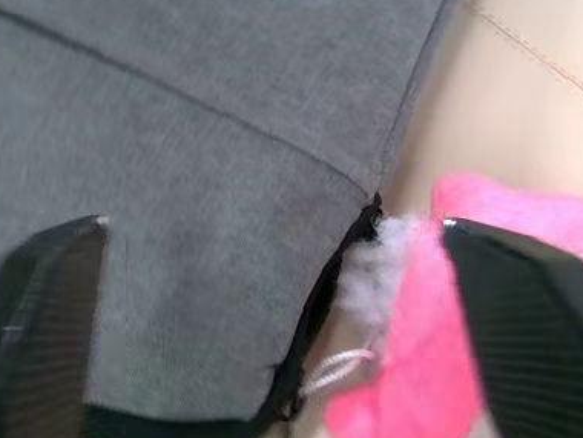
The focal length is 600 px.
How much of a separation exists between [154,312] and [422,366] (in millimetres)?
67

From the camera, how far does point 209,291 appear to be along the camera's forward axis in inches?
5.39

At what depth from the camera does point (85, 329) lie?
3.39 inches

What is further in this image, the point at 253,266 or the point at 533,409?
the point at 253,266

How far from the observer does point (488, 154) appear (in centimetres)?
19.3

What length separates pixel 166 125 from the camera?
144mm

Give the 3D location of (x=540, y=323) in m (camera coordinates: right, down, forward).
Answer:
(0.031, 0.013, 0.079)

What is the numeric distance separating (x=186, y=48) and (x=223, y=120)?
2.3cm

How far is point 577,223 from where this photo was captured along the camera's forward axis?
179mm

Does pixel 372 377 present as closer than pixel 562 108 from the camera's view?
Yes

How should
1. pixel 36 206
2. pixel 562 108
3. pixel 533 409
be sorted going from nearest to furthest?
pixel 533 409
pixel 36 206
pixel 562 108

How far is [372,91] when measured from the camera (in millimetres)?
162

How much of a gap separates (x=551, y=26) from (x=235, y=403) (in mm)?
179

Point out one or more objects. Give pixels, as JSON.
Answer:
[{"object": "pink plush toy", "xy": [427, 378]}]

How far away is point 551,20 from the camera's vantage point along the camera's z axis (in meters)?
0.23

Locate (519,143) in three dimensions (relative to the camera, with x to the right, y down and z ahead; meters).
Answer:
(0.072, -0.024, 0.198)

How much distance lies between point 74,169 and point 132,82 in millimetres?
27

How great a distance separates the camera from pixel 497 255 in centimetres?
9.1
